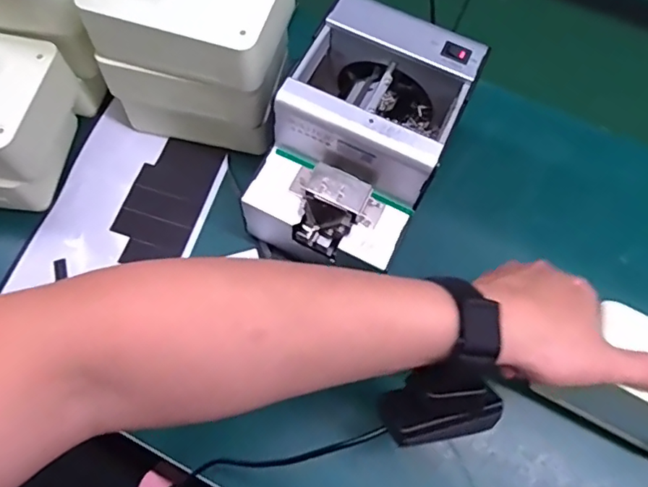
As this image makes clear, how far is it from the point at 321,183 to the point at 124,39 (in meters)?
0.181

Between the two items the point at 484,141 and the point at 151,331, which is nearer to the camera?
the point at 151,331

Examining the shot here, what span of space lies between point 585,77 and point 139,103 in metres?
0.534

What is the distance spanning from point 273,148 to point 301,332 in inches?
7.24

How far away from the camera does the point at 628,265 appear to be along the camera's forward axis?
49.5 cm

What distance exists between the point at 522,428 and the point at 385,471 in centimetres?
11.3

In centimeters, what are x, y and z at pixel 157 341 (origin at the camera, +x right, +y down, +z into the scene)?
(-7.8, 4.4, 25.8)

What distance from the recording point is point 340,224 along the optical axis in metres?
0.400

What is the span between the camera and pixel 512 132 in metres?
0.544

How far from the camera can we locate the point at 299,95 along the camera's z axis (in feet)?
1.215

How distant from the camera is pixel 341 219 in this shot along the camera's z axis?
0.399 meters

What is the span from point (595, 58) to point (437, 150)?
416mm

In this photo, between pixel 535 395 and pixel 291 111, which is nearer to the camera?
pixel 291 111

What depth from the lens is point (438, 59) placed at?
38.4cm

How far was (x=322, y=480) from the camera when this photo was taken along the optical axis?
44.1 centimetres

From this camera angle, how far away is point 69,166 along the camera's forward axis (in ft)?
1.621

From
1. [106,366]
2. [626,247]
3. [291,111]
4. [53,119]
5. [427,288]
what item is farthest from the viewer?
[626,247]

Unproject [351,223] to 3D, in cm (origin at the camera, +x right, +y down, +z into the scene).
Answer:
(2.1, -1.7, 40.1)

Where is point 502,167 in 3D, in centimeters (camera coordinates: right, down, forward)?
(18.1, -8.0, 53.7)

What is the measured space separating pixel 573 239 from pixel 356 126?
264 millimetres

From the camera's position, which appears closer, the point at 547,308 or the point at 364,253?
the point at 547,308

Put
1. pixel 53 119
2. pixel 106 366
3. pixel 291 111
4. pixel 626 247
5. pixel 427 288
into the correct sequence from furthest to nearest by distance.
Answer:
pixel 626 247 > pixel 53 119 > pixel 291 111 > pixel 427 288 > pixel 106 366

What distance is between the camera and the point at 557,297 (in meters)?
0.350
